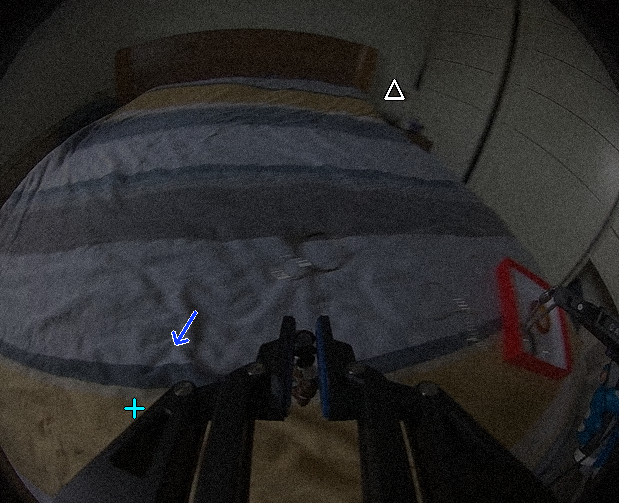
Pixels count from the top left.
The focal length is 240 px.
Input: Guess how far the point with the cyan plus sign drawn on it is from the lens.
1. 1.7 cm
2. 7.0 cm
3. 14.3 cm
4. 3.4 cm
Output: 3
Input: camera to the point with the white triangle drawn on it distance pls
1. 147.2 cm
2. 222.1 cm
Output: 1
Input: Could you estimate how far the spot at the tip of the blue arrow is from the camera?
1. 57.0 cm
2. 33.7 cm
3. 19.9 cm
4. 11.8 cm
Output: 3
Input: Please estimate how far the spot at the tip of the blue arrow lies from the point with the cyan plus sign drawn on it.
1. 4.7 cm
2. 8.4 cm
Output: 2
